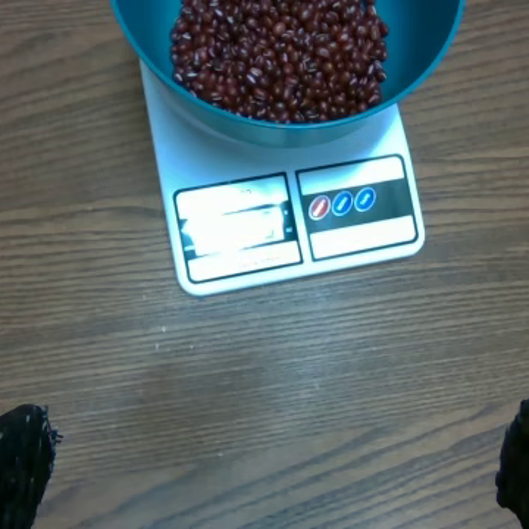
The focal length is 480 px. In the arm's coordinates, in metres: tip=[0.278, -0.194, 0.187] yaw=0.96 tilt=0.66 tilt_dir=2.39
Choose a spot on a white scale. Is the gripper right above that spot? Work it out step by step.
White scale: at (285, 213)
Going straight down, the gripper lands at: (247, 383)
Gap right in the picture ≈ 0.019 m
Gap up in the picture ≈ 0.100 m
Picture right, in the arm's axes = (cos(yaw), sin(yaw)) = (cos(0.96), sin(0.96)) = (0.574, 0.819)
Picture up, in the arm's axes = (-sin(yaw), cos(yaw)) = (-0.819, 0.574)
Move = gap right × picture right + gap up × picture up = 0.019 × (0.574, 0.819) + 0.100 × (-0.819, 0.574) = (-0.071, 0.073) m
New position = tip + move = (0.278, -0.194) + (-0.071, 0.073) = (0.207, -0.121) m
Length of the move = √((-0.071)² + 0.073²) = 0.102 m
Lined up (within 0.02 m)? 0.102 ≥ 0.02, so no
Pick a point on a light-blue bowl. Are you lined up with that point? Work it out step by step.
Light-blue bowl: at (422, 21)
Going straight down, the gripper lands at: (247, 383)
Gap right in the picture ≈ 0.086 m
Gap up in the picture ≈ 0.194 m
Picture right, in the arm's axes = (cos(yaw), sin(yaw)) = (cos(0.96), sin(0.96)) = (0.574, 0.819)
Picture up, in the arm's axes = (-sin(yaw), cos(yaw)) = (-0.819, 0.574)
Move = gap right × picture right + gap up × picture up = 0.086 × (0.574, 0.819) + 0.194 × (-0.819, 0.574) = (-0.110, 0.182) m
New position = tip + move = (0.278, -0.194) + (-0.110, 0.182) = (0.168, -0.012) m
Length of the move = √((-0.110)² + 0.182²) = 0.213 m
Lined up (within 0.02 m)? 0.213 ≥ 0.02, so no
